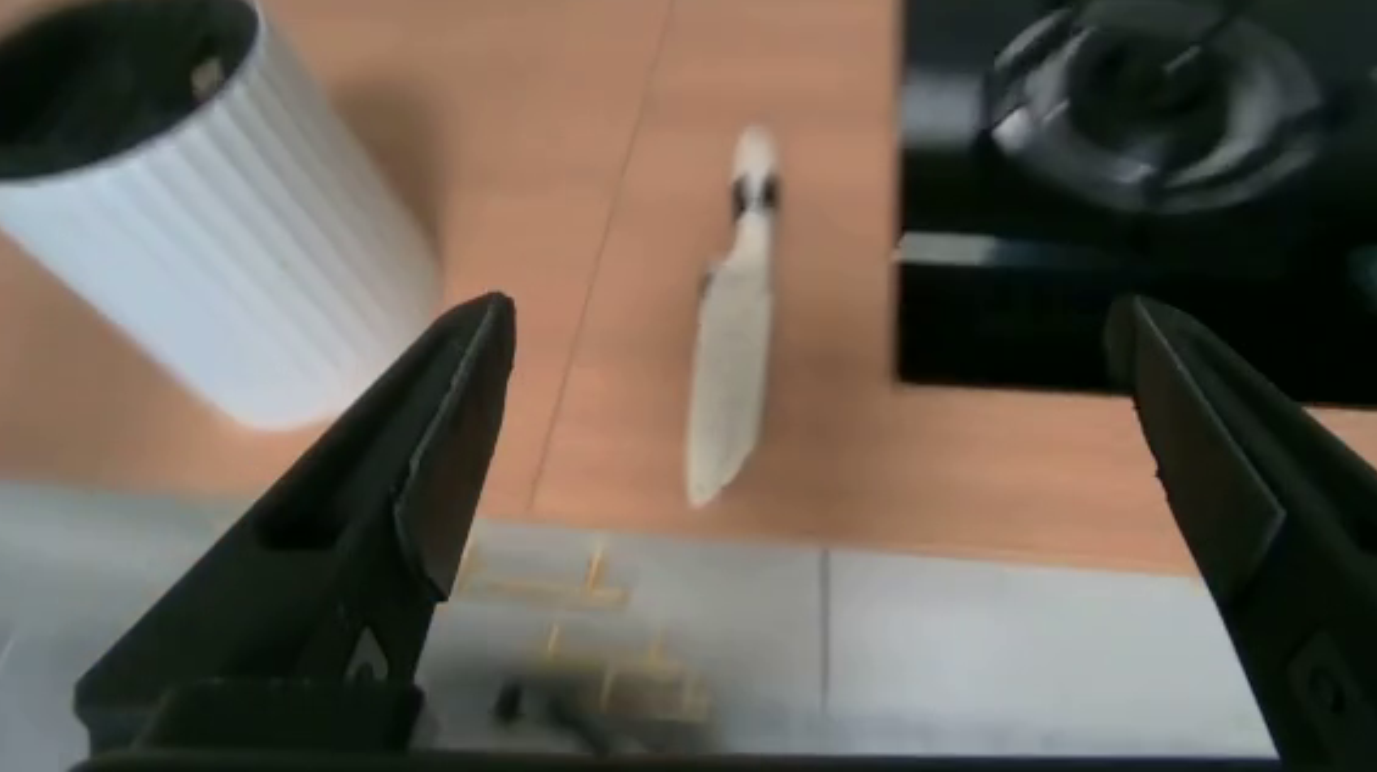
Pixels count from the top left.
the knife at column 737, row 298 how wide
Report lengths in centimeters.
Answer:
Approx. 3.9 centimeters.
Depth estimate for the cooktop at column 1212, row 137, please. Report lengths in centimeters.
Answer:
Approx. 48.1 centimeters.
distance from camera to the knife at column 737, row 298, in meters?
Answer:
Approx. 0.444 meters.
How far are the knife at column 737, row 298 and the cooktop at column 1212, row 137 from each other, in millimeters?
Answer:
Approx. 307 millimeters.
